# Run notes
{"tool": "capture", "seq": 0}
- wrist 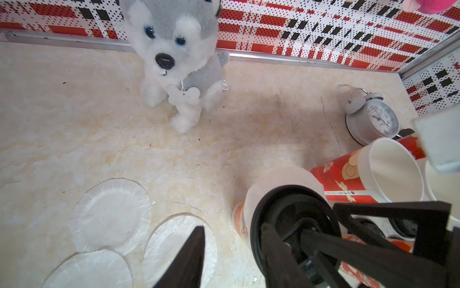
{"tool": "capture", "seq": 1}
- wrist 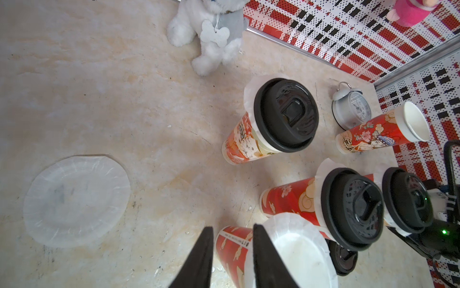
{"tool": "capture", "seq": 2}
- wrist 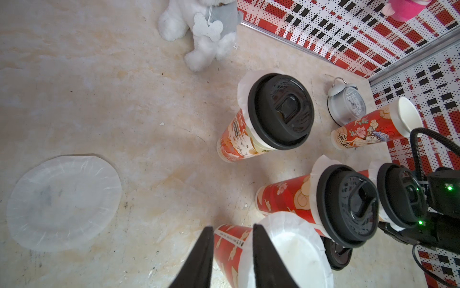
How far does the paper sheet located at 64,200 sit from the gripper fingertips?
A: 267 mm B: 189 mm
A
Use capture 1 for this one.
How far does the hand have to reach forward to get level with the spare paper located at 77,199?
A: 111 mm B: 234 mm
A
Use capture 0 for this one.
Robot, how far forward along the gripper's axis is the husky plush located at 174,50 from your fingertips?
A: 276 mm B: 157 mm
B
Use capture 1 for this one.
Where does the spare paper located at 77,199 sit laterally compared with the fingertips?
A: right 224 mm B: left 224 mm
B
